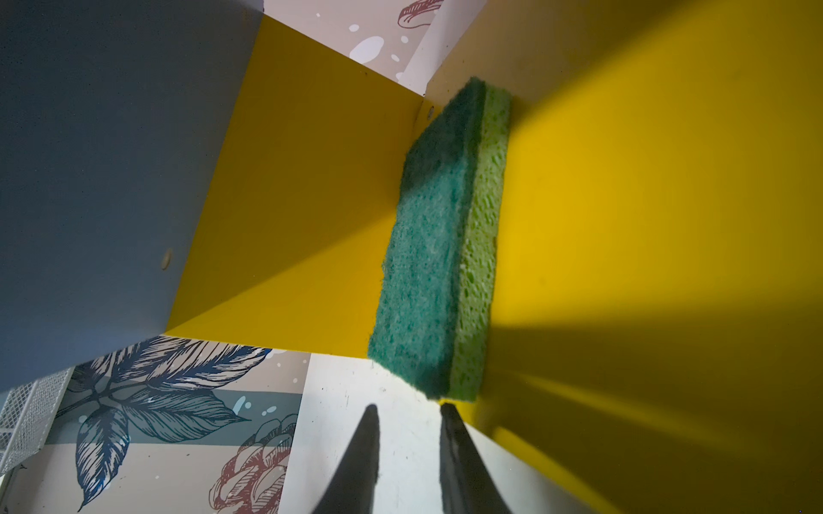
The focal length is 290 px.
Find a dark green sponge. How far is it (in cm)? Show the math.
Position in the image: (438, 240)
Edges: (420, 391), (476, 78)
Size in the image = sqrt((476 - 420)^2 + (391 - 78)^2) = 318 px
Real size ≈ 11.3 cm
Distance from the camera = focal length * real size / size in the image = 290 * 11.3 / 318 = 10.3 cm
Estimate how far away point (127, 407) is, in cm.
46.1
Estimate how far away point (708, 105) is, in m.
0.058
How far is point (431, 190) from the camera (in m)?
0.128
